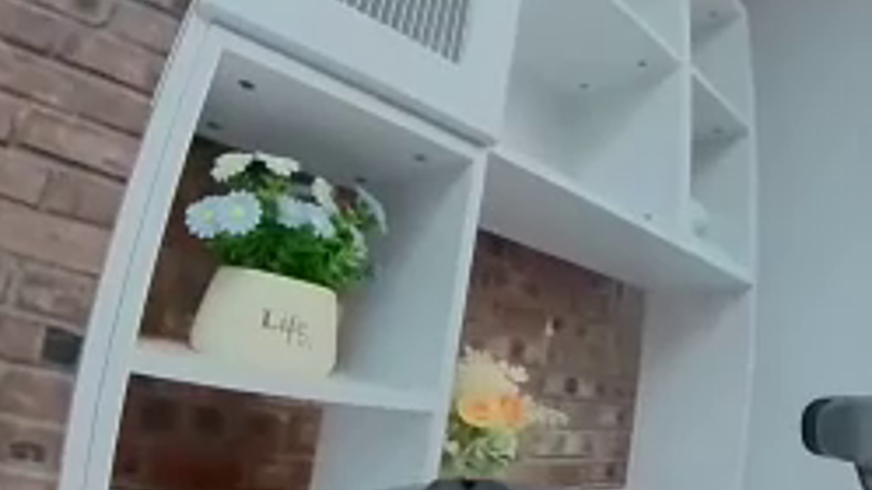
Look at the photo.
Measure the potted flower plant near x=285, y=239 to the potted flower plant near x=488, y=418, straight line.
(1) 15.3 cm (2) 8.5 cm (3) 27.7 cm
(3)
